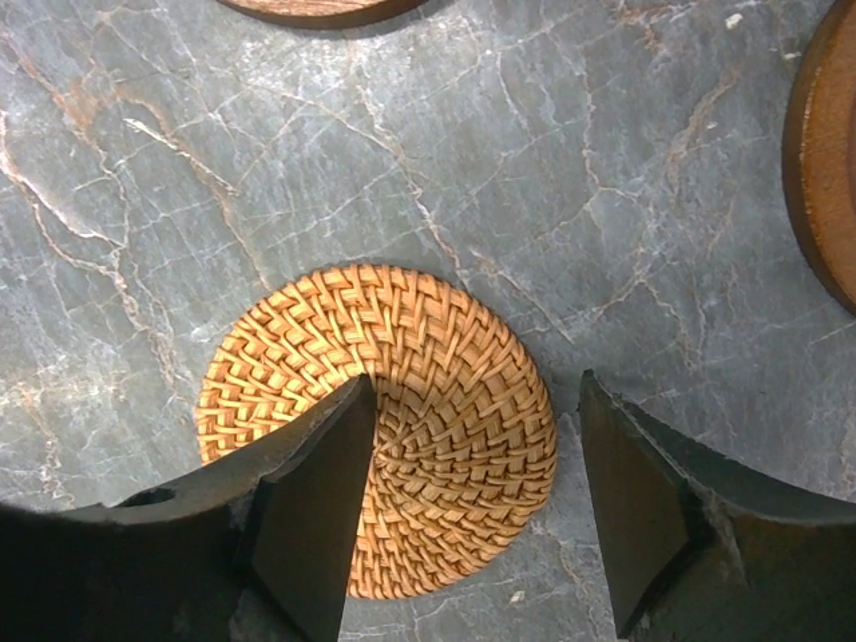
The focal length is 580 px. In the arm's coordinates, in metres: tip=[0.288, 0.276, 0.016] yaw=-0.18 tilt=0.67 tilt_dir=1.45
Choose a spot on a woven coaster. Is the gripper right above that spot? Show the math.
Woven coaster: at (373, 320)
Spot straight below the gripper: (477, 384)
Gap right in the image ~ -0.028 m
Gap up in the image ~ 0.017 m
Image right, in the arm's axes = (cos(yaw), sin(yaw)) = (cos(-0.18), sin(-0.18)) = (0.984, -0.179)
Image up, in the arm's axes = (-sin(yaw), cos(yaw)) = (0.179, 0.984)
Move = gap right * image right + gap up * image up = -0.028 * (0.984, -0.179) + 0.017 * (0.179, 0.984) = (-0.025, 0.022) m
New position = tip + move = (0.288, 0.276) + (-0.025, 0.022) = (0.263, 0.298) m
Length of the move = sqrt((-0.025)**2 + 0.022**2) = 0.033 m
Lined up (within 0.02 m)? 0.033 >= 0.02, so no
